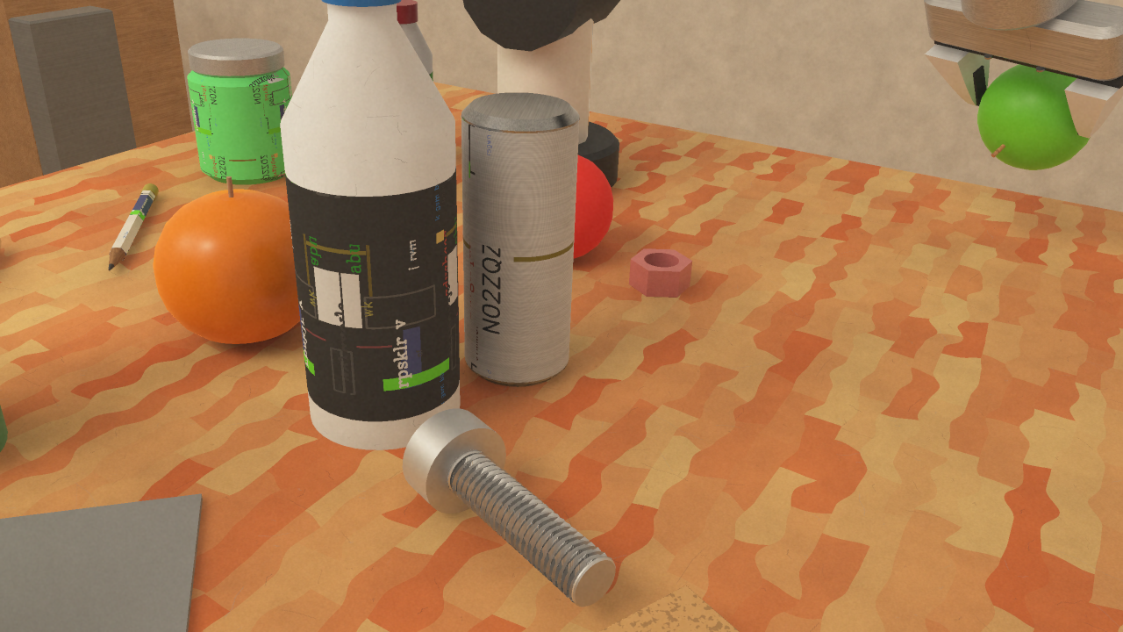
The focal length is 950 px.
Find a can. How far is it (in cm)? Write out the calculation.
Location: (518, 235)
Opposite edges: (520, 92), (520, 386)
Span in pixels = 386 - 92 = 294 px
Real span ≈ 13.9 cm
Distance from the camera = focal length · real span / span in pixels = 950 · 13.9 / 294 = 44.9 cm
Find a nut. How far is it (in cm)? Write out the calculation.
Location: (660, 273)
Opposite edges: (630, 272), (691, 274)
Span in pixels = √((691 - 630)² + (274 - 272)²) = 61 px
Real span ≈ 3.6 cm
Distance from the camera = focal length · real span / span in pixels = 950 · 3.6 / 61 = 56.1 cm
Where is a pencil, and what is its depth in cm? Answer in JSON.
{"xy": [132, 225], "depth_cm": 60.8}
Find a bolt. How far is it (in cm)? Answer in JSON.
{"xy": [475, 479], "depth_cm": 36.0}
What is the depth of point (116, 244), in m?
0.58
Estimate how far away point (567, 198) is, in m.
0.43
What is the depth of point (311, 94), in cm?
36.0
